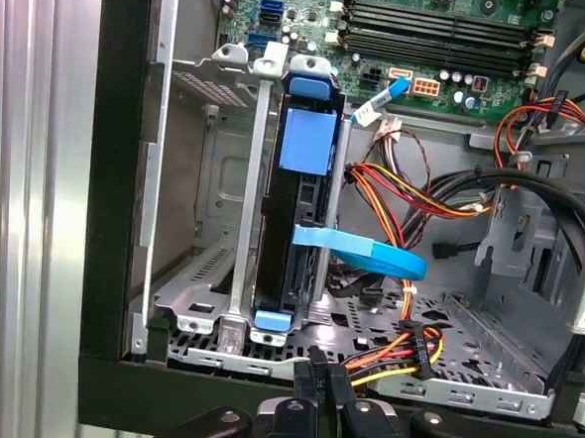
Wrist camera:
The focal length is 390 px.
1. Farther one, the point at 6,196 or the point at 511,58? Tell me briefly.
The point at 6,196 is further away.
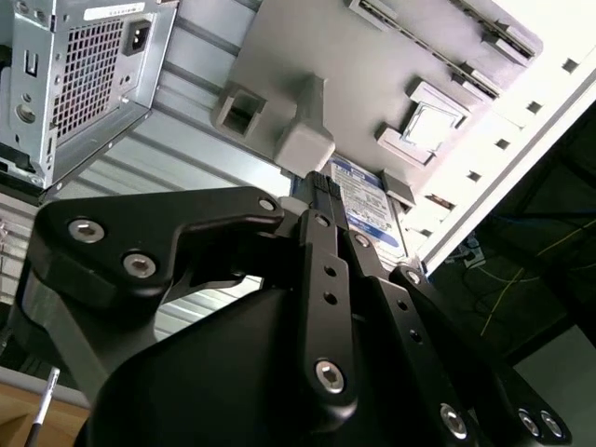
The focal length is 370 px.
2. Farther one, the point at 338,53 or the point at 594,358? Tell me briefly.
The point at 594,358 is further away.
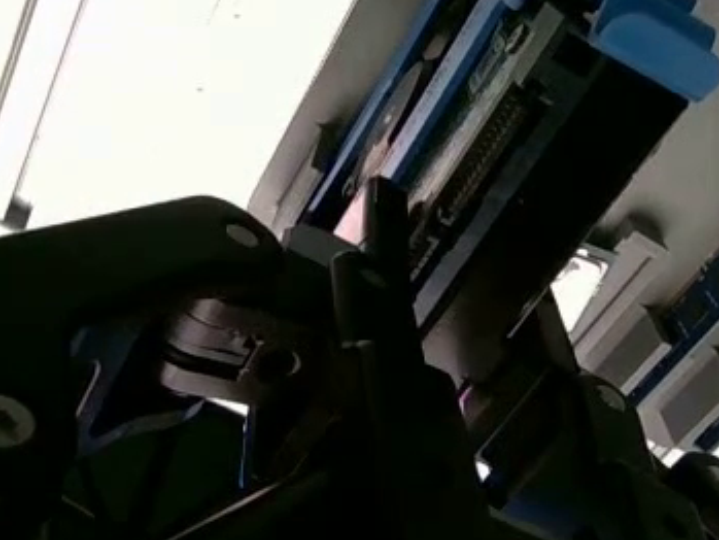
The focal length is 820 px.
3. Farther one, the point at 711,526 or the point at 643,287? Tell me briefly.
The point at 643,287 is further away.
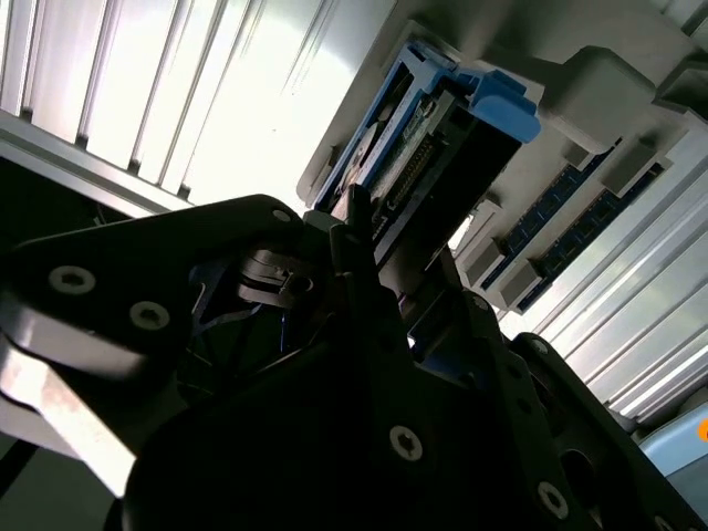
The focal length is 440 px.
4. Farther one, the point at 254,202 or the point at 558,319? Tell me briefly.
The point at 558,319 is further away.
